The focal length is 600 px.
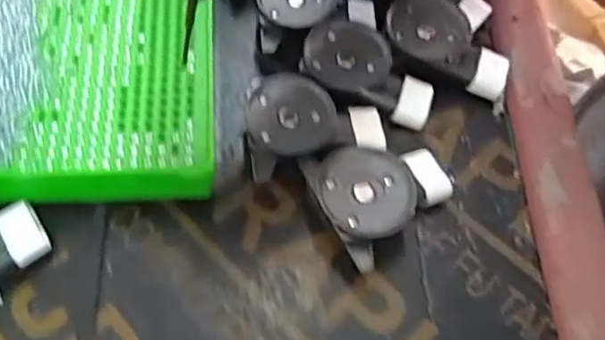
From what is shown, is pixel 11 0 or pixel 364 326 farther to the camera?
pixel 11 0

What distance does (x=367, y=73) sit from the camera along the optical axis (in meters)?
0.308

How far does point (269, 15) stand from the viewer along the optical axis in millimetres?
321

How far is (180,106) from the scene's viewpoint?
0.304 m

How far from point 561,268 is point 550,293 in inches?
0.48

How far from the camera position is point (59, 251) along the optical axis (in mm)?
276

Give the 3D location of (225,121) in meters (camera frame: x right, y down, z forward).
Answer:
(-0.041, -0.026, 0.317)

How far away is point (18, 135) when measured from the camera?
0.286 m

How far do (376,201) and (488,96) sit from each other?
0.325 feet

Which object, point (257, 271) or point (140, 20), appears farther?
point (140, 20)

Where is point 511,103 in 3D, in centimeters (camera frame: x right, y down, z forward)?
(10.6, -3.5, 32.5)

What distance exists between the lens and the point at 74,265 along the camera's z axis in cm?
27.5

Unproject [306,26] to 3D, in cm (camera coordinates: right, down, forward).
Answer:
(0.2, -7.5, 31.4)

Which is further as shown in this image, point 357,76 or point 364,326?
point 357,76

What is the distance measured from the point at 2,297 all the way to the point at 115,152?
0.086m

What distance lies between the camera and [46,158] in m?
0.284

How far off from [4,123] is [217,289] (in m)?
0.137

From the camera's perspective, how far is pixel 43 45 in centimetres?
31.0

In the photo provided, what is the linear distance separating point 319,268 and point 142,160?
0.329 feet

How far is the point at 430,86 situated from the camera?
1.053ft

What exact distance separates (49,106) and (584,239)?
0.263 metres
